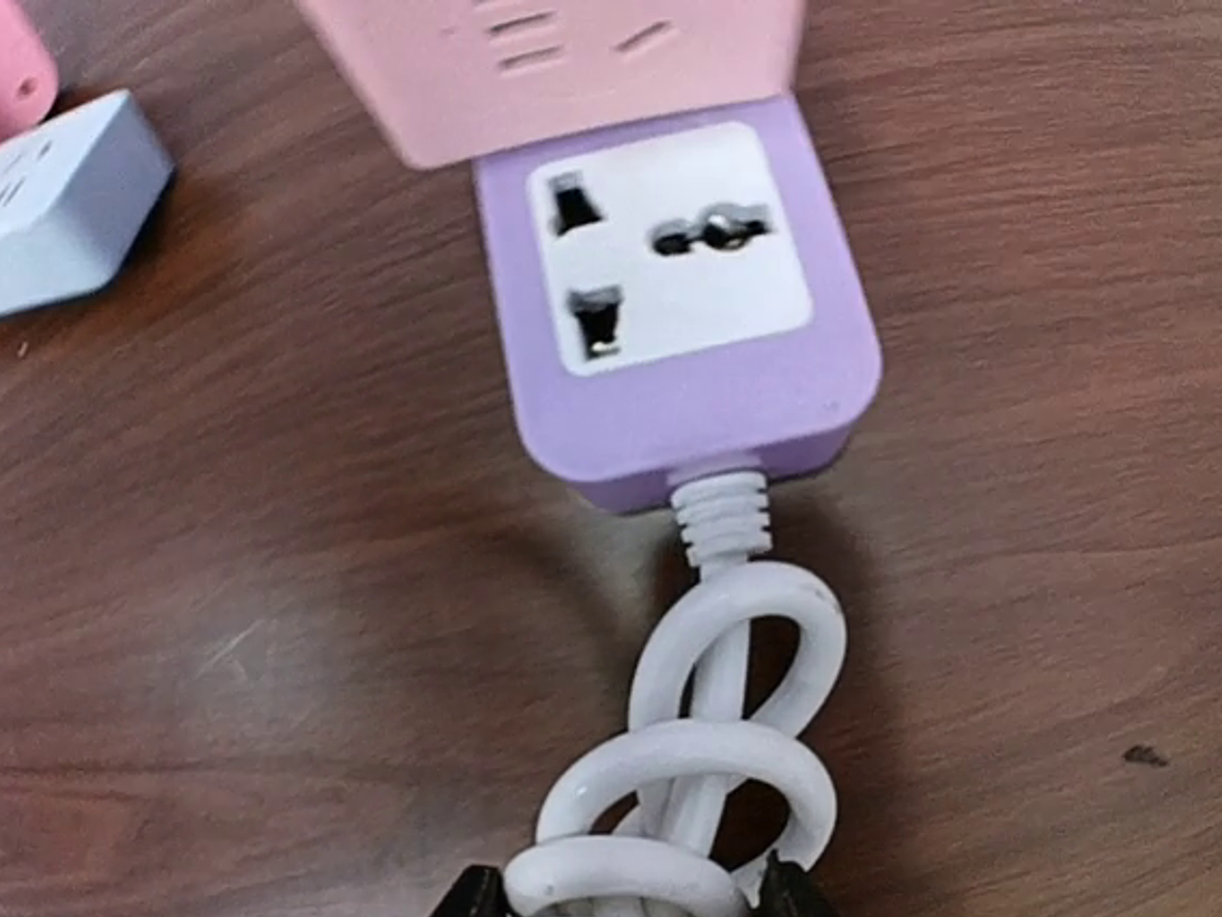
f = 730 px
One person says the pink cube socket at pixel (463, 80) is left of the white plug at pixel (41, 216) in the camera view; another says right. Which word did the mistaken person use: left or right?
left

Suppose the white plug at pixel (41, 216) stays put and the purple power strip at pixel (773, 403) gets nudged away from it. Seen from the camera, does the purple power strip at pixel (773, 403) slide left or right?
right

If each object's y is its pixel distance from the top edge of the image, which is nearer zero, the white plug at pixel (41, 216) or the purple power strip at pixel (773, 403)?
the white plug

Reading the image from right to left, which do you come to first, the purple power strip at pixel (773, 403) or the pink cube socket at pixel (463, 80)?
the purple power strip

